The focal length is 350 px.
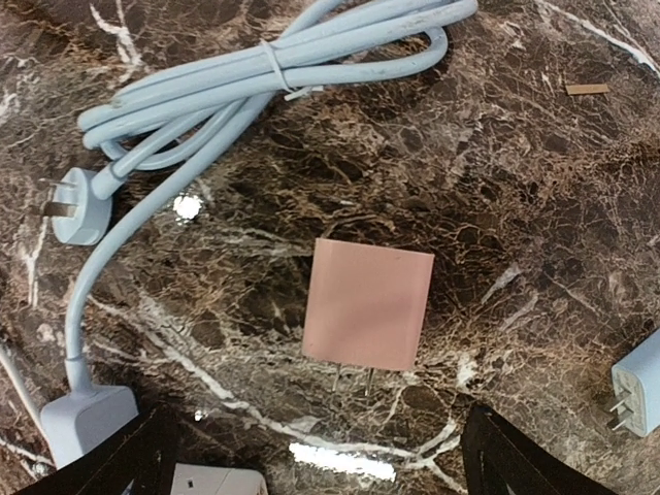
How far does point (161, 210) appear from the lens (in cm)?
15.1

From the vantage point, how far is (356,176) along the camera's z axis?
14.2 cm

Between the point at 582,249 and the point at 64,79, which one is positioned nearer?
the point at 582,249

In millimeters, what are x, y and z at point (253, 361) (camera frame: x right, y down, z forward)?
(-29, 49, 147)

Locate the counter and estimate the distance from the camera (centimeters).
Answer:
[516, 156], 13.6 centimeters

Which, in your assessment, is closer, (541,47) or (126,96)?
(126,96)

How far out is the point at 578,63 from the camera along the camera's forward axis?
0.429 feet

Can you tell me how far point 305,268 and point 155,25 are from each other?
0.155m

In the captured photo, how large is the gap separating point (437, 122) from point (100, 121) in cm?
13.9

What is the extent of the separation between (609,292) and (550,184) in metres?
0.063

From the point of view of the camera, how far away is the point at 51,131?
15.9 centimetres

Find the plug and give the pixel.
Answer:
(368,305)

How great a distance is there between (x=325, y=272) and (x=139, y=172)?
10.4 centimetres

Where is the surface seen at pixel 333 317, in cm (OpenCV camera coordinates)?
(0.5, 2.3, 11.8)

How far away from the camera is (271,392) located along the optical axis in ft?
0.480

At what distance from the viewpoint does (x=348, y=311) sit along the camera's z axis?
0.117 meters

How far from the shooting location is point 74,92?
157mm

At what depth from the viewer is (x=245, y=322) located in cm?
14.7

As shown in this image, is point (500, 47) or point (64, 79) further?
point (64, 79)
